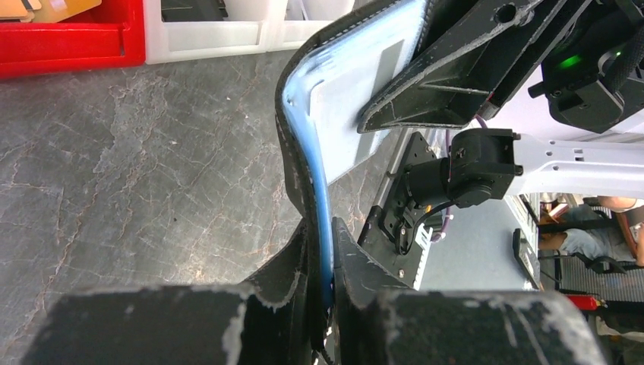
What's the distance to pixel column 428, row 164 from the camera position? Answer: ~0.461 m.
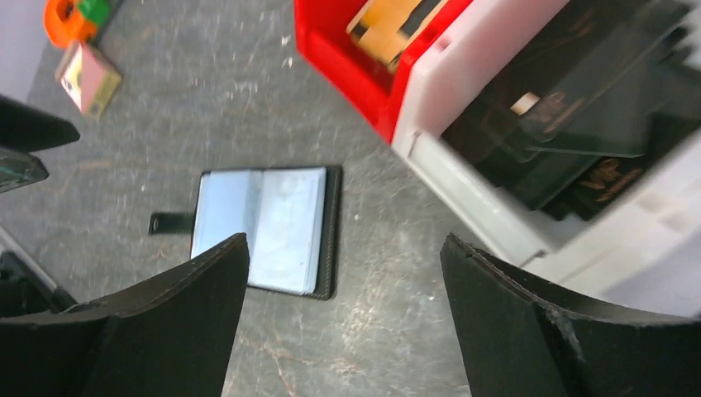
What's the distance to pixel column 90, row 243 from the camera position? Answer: ~0.428 m.
